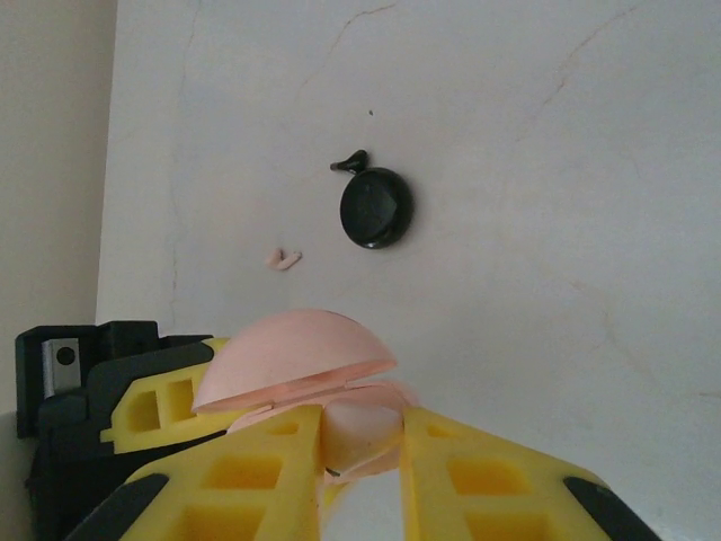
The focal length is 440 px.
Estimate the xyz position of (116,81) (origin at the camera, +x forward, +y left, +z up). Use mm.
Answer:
(546, 301, 235)

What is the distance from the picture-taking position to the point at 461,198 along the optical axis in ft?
0.805

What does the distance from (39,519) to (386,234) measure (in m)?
0.194

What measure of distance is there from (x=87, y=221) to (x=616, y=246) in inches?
25.86

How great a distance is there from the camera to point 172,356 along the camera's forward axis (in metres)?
0.123

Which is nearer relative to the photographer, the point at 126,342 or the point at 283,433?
the point at 283,433

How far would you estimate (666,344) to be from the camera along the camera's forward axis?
18.4 cm

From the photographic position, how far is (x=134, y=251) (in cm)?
50.7

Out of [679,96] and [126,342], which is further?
[679,96]

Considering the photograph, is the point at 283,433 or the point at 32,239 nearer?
the point at 283,433

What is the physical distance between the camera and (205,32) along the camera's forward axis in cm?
41.6

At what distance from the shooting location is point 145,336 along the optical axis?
0.552ft

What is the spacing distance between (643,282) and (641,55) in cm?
9.9

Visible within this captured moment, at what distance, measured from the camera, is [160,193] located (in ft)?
1.539

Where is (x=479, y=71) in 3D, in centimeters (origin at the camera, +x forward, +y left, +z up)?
(23.9, -6.6, 10.8)

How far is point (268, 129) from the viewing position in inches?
13.91

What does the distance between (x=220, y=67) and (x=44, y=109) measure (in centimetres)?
32.7
